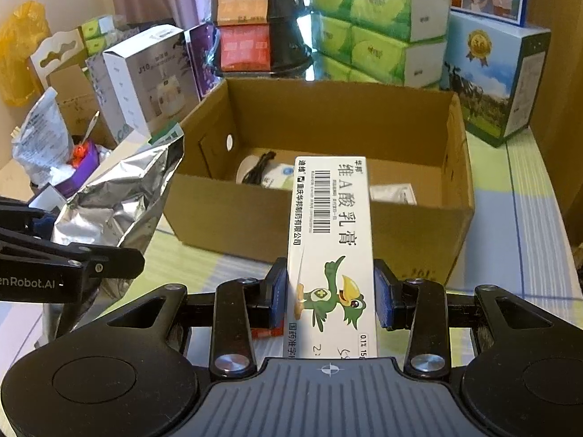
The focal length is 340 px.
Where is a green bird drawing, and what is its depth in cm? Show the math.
Pixel: (321, 301)
Opposite edges: (295, 317), (358, 287)
Span in the image = sqrt((358 - 295)^2 + (317 - 287)^2) = 70 px
Real span ≈ 2.7 cm
Distance from the camera = focal length * real span / span in the image = 340 * 2.7 / 70 = 13.1 cm
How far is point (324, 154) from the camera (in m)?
0.527
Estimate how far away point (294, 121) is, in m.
0.496
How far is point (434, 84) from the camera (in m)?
0.525
